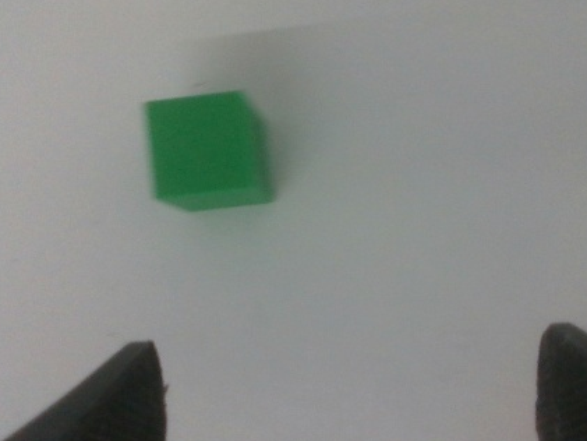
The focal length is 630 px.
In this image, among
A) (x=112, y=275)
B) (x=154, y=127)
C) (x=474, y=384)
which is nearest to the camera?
(x=154, y=127)

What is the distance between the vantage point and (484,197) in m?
0.324

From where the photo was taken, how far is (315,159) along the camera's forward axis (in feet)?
1.110

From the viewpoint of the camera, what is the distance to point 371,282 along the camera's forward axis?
325 mm

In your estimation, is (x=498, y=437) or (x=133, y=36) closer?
(x=498, y=437)

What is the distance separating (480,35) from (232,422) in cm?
24.1

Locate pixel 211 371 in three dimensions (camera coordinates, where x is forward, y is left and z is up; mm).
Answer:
(328, 42, -78)

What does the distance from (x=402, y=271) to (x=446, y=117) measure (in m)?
0.086

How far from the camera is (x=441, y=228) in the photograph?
0.324 metres

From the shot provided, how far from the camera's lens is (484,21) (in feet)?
1.108

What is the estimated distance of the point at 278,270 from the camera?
0.333 metres

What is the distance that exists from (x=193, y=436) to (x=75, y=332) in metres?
0.083

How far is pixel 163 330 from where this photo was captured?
33.6 centimetres

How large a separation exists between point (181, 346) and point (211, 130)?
4.70 inches

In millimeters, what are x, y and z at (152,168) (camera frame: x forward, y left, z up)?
(284, 62, 23)

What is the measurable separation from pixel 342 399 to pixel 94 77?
22.1 centimetres

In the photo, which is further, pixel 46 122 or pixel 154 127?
pixel 46 122

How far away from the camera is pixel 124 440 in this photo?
0.336ft

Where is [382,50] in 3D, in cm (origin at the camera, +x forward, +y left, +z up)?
(34.3, -4.9, 9.3)

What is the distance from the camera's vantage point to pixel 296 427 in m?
0.318

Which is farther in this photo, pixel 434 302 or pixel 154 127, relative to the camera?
pixel 434 302

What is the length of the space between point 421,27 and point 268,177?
11.8cm

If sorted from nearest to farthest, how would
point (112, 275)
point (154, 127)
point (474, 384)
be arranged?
1. point (154, 127)
2. point (474, 384)
3. point (112, 275)
